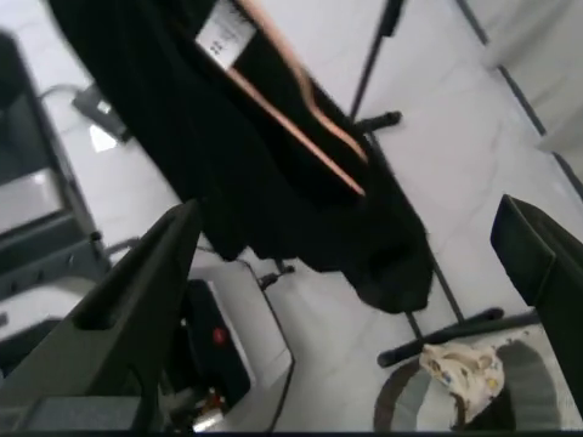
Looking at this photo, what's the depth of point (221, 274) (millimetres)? 914 millimetres
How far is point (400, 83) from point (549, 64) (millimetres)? 504 millimetres
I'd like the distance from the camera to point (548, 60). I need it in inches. 50 inches
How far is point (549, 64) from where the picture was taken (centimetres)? 128 centimetres
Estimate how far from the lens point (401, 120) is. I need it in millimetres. 1367 millimetres
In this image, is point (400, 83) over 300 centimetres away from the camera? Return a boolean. False
